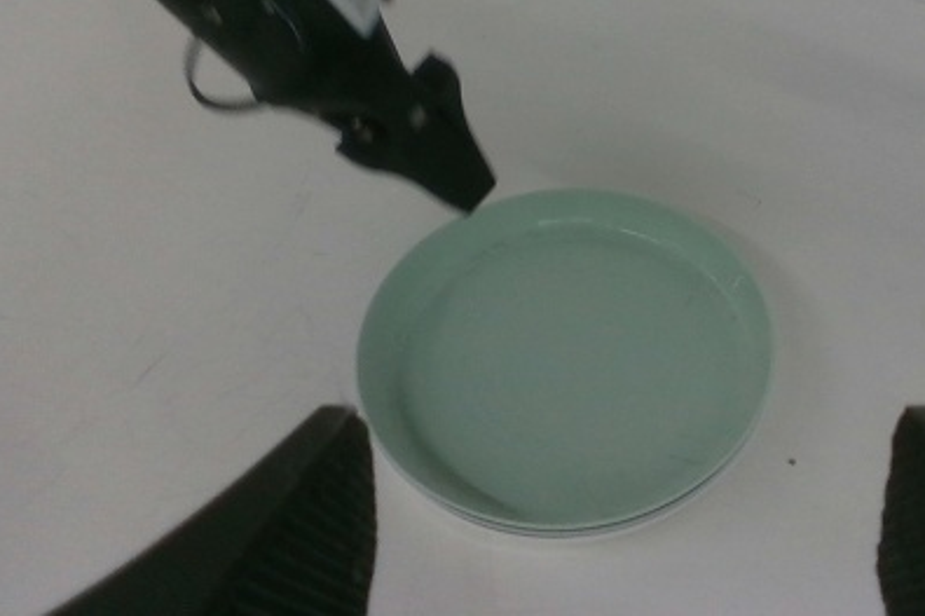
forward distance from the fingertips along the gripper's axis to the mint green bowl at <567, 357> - 34 centimeters
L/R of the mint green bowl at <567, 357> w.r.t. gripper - left
